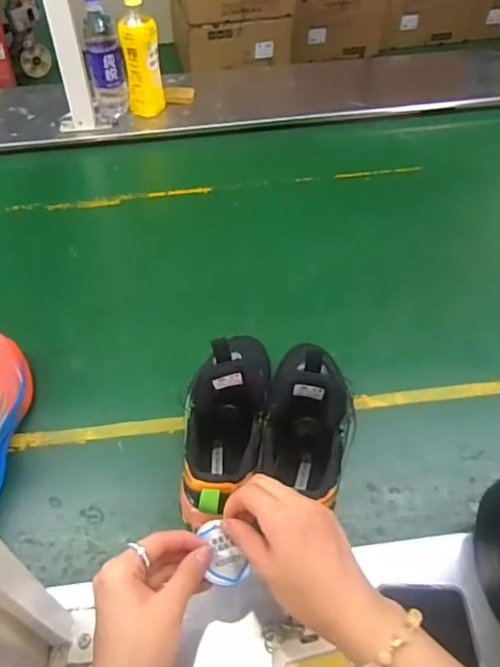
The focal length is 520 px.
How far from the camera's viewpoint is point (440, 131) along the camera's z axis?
1.065 metres

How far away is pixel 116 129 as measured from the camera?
1.043m

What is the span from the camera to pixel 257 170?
1.013m

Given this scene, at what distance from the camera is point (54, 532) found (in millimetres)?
524

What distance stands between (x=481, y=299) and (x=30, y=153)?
845 millimetres

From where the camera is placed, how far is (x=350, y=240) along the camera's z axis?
2.616 ft

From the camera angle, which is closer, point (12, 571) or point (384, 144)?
point (12, 571)

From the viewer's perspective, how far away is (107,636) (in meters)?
0.340

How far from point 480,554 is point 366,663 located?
0.207 meters

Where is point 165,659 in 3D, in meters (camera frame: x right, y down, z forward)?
(-0.056, 0.211, 0.342)

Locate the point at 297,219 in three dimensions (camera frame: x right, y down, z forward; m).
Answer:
(0.076, -0.186, 0.842)

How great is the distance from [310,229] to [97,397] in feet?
1.362

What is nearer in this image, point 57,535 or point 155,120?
point 57,535

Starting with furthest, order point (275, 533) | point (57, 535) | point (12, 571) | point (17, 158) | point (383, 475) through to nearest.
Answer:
point (17, 158), point (383, 475), point (57, 535), point (275, 533), point (12, 571)

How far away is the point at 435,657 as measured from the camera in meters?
0.342

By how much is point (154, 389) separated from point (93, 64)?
2.333 ft

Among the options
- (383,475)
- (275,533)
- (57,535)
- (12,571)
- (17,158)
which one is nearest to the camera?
(12,571)

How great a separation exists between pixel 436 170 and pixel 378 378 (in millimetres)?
501

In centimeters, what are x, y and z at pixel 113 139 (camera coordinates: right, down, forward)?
(-28.4, -40.3, 104.3)

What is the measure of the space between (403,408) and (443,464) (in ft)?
0.257

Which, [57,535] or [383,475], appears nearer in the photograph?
[57,535]

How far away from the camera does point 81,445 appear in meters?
0.584

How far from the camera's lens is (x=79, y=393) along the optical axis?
64.7 centimetres
